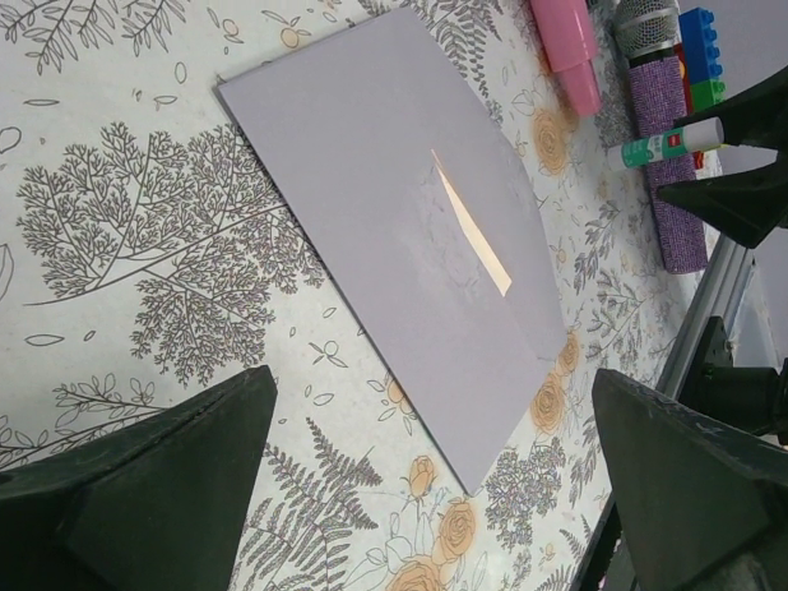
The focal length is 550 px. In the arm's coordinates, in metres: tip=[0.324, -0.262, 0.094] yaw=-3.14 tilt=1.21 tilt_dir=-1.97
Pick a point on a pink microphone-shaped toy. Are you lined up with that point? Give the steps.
Pink microphone-shaped toy: pixel (556, 32)
Spot straight below the gripper: (269, 386)
Error right in the image ≈ 0.179 m
Error up in the image ≈ 0.234 m
Image right, in the arm's axes = (cos(yaw), sin(yaw)) = (cos(-3.14), sin(-3.14)) = (-1.000, -0.002)
Image up, in the arm's axes = (-sin(yaw), cos(yaw)) = (0.002, -1.000)
Move = error right · image right + error up · image up = 0.179 · (-1.000, -0.002) + 0.234 · (0.002, -1.000) = (-0.179, -0.234) m
Goal = tip + move = (0.324, -0.262) + (-0.179, -0.234) = (0.145, -0.496) m
Length of the move = √((-0.179)² + (-0.234)²) = 0.295 m
Lined up (within 0.02 m)? 0.295 ≥ 0.02, so no
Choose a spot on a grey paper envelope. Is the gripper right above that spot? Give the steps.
Grey paper envelope: pixel (372, 133)
Spot straight below the gripper: (269, 386)
Error right in the image ≈ 0.042 m
Error up in the image ≈ 0.116 m
Image right, in the arm's axes = (cos(yaw), sin(yaw)) = (cos(-3.14), sin(-3.14)) = (-1.000, -0.002)
Image up, in the arm's axes = (-sin(yaw), cos(yaw)) = (0.002, -1.000)
Move = error right · image right + error up · image up = 0.042 · (-1.000, -0.002) + 0.116 · (0.002, -1.000) = (-0.042, -0.116) m
Goal = tip + move = (0.324, -0.262) + (-0.042, -0.116) = (0.282, -0.378) m
Length of the move = √((-0.042)² + (-0.116)²) = 0.123 m
Lined up (within 0.02 m)? 0.123 ≥ 0.02, so no
